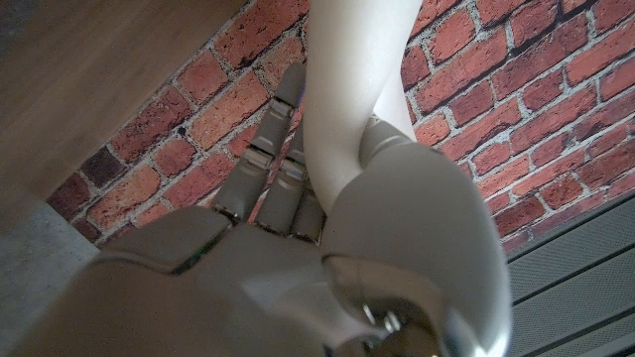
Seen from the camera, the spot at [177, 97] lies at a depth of 429 mm.
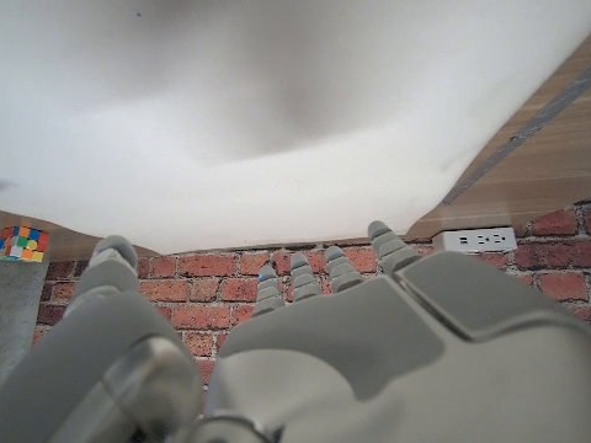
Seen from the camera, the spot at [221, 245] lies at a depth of 675 mm.
